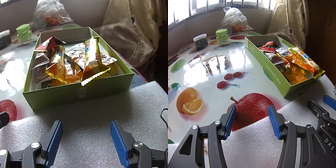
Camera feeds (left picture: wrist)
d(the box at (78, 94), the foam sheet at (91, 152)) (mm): 73
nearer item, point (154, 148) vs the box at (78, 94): point (154, 148)
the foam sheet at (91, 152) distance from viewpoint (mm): 101
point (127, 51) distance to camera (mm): 563
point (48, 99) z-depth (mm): 140
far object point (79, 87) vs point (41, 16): point (41, 16)
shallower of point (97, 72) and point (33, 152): point (33, 152)
